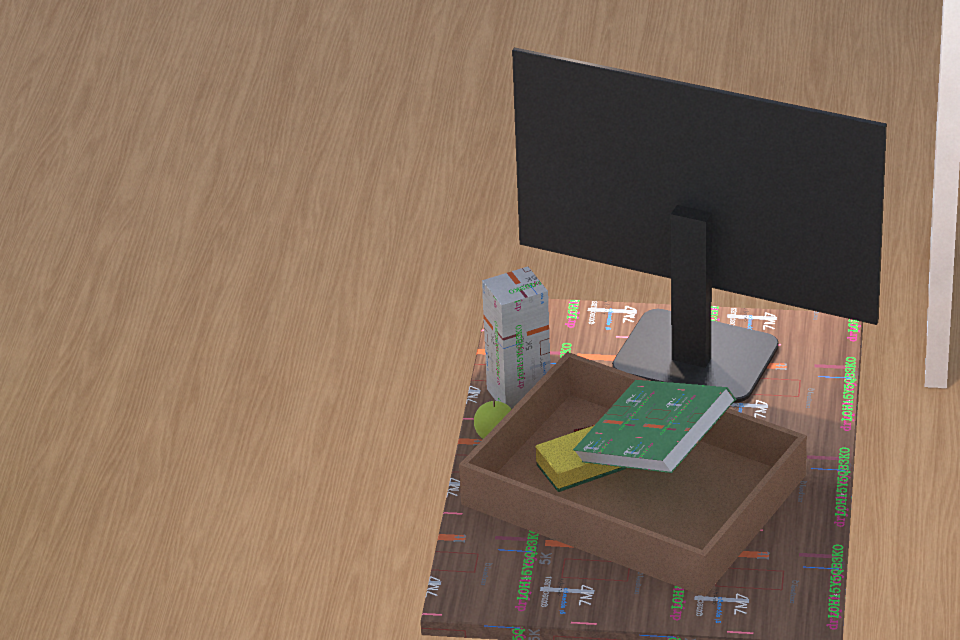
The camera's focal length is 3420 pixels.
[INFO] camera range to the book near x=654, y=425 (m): 4.83
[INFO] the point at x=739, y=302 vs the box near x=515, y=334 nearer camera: box near x=515, y=334
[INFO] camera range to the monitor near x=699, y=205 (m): 5.00
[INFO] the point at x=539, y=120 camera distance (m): 5.03
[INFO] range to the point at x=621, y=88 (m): 4.93
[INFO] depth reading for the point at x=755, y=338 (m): 5.19
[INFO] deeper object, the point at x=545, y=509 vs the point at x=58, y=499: point at x=58, y=499
